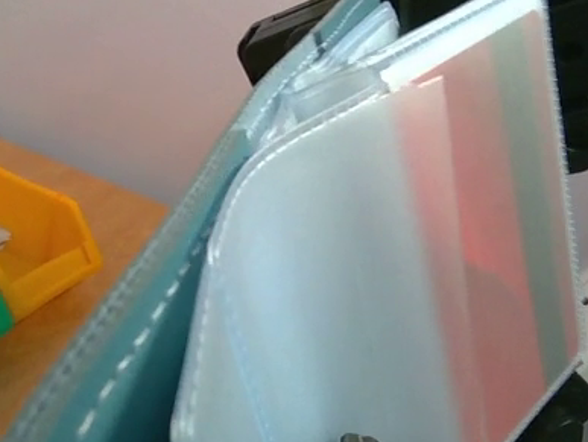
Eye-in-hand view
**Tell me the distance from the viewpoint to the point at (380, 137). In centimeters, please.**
9.2 cm

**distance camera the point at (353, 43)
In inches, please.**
4.5 in

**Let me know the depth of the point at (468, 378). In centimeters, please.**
11.5 cm

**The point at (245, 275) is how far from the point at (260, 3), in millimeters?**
650 mm

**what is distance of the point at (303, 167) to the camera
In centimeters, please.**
8.2 cm

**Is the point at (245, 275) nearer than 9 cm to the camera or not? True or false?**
true

